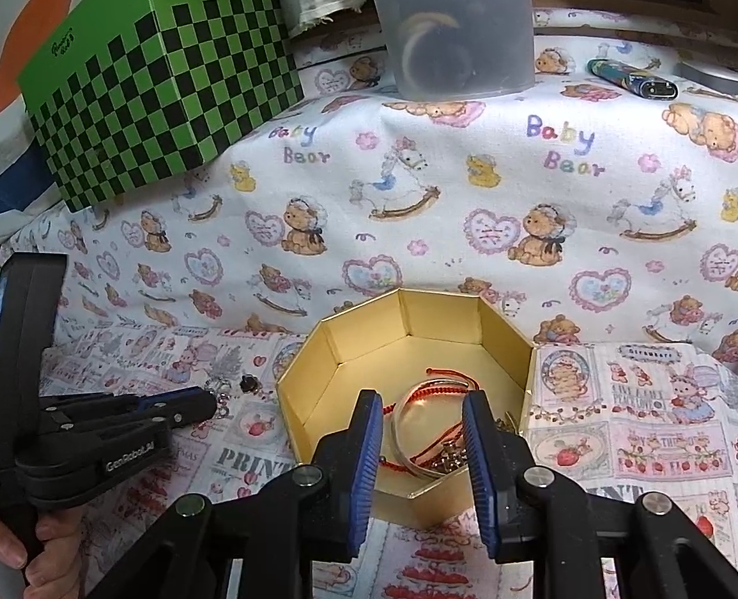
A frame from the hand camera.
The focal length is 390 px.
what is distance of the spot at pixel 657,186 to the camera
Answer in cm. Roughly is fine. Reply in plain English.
The range from the camera to the spot at pixel 657,186 is 14 cm.
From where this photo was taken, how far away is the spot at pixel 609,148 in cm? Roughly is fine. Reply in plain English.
Measured from the camera, the spot at pixel 609,148 is 14 cm away.
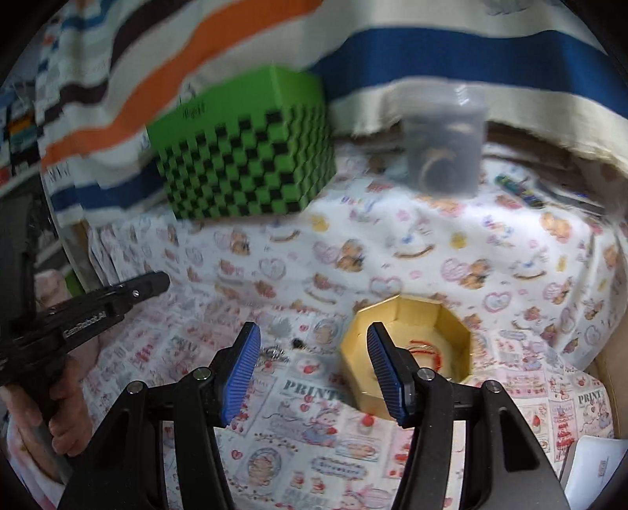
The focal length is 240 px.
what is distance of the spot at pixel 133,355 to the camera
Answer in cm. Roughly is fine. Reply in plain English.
The range from the camera to the spot at pixel 133,355 is 26 cm.
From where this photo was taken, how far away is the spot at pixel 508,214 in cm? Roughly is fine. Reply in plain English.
Measured from the camera, the spot at pixel 508,214 is 16 cm away.
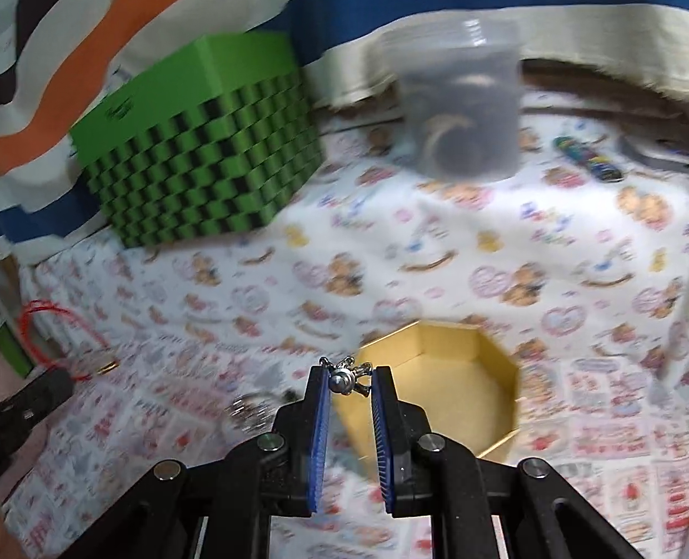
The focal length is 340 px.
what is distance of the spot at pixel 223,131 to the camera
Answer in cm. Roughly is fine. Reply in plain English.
The range from the camera to the spot at pixel 223,131 is 18 cm.
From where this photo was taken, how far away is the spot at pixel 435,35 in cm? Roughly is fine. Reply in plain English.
Measured from the camera, the spot at pixel 435,35 is 15 cm away.
